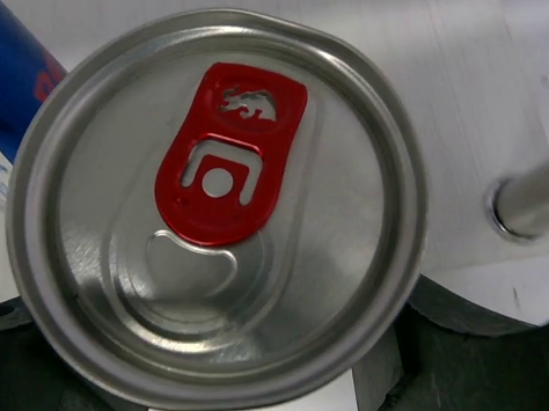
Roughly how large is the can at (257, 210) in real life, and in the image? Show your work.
Real span ≈ 7.1 cm
Edges: (7, 210), (425, 210)
Apparent span = 425 − 7 = 418 px
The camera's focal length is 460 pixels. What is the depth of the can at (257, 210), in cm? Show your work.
Distance from the camera = focal length × real span / apparent span = 460 × 7.1 / 418 = 7.8 cm
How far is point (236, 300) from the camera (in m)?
0.08
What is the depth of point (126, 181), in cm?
8.1
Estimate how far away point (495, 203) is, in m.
0.19
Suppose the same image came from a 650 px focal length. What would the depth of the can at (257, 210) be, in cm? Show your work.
Distance from the camera = focal length × real span / apparent span = 650 × 7.1 / 418 = 11.0 cm
